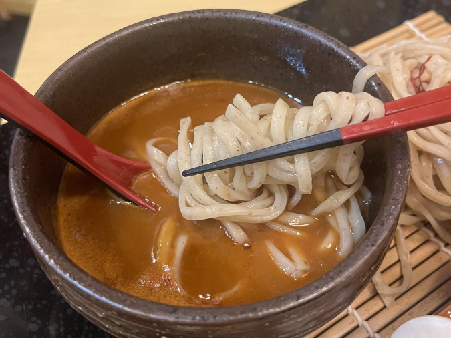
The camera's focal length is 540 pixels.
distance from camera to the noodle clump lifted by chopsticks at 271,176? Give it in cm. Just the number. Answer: 20.3
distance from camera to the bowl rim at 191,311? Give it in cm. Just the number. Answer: 15.9
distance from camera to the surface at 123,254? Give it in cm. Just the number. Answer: 20.3
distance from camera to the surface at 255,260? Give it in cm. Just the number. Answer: 20.2
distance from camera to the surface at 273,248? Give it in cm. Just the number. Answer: 20.3
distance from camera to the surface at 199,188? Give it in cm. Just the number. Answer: 20.7
